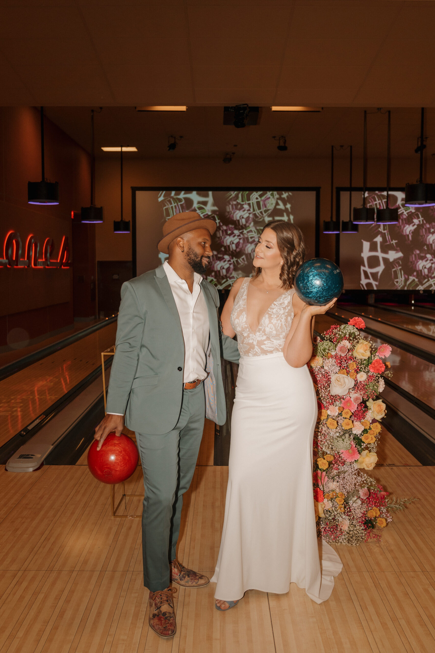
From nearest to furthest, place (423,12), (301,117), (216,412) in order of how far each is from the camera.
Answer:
(216,412), (423,12), (301,117)

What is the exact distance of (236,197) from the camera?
1288 cm

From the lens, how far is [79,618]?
178cm

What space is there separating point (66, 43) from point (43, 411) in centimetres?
308

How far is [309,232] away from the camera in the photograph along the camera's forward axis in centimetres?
1303

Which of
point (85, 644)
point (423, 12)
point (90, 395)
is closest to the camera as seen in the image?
point (85, 644)

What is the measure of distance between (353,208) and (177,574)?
10.5 m

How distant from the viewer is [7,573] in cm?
203

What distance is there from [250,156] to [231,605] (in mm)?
11983

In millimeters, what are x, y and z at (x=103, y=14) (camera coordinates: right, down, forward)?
(-857, -2341, 3699)

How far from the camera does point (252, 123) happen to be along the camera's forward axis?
22.6ft

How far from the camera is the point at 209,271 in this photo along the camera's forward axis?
12.9 m

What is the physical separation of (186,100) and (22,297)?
435 cm

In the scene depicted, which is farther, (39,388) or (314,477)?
(39,388)

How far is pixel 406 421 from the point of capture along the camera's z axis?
13.8 ft

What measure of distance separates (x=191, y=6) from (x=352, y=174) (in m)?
10.1

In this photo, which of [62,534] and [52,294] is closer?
[62,534]

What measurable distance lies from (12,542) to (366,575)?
1.57 metres

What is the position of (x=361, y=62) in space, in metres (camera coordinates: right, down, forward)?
(1.28, -2.36, 4.40)

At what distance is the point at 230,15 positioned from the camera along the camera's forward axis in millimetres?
3744

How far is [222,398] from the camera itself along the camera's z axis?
2.01 metres

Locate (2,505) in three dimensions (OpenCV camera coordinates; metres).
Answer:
(-1.14, 0.95, 2.61)

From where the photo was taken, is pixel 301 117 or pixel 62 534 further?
pixel 301 117
